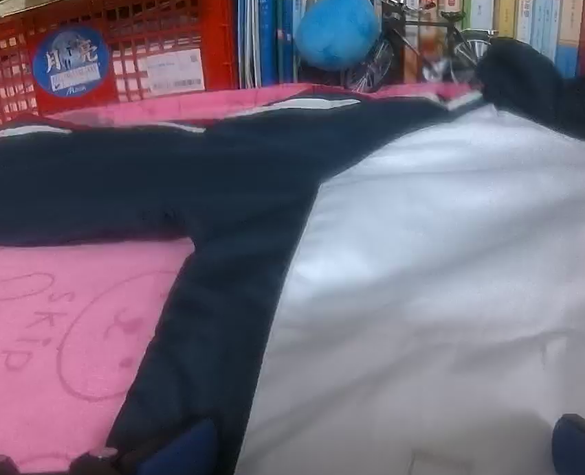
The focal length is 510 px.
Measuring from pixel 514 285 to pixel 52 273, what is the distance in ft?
0.708

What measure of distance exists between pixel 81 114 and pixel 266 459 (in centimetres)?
44.5

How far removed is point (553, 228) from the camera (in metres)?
0.218

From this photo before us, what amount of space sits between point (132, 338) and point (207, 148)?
175 millimetres

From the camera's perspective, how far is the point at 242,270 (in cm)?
20.1

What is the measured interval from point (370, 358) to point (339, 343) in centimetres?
1.2

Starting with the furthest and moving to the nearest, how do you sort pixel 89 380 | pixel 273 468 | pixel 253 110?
pixel 253 110 → pixel 89 380 → pixel 273 468

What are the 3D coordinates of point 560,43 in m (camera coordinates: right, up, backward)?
(0.260, 0.207, -0.444)

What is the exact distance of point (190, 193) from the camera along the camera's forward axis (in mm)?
276

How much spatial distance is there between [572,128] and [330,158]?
19.3 centimetres

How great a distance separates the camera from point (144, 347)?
190 millimetres

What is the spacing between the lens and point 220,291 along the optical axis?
0.191 meters

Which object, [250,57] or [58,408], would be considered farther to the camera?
[250,57]

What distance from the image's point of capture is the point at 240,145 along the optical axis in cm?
33.3

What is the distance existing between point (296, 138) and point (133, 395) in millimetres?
218

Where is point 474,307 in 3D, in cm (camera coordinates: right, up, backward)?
(6.4, -2.4, -17.2)

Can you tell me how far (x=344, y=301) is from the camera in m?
0.179

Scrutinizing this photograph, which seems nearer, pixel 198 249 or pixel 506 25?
pixel 198 249

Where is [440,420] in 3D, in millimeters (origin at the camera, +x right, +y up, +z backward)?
(40, -51, -131)

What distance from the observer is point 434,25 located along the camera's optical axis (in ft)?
1.498

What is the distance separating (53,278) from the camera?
0.780 feet

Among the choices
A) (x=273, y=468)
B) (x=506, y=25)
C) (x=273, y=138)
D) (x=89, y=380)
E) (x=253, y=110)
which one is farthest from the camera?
(x=506, y=25)
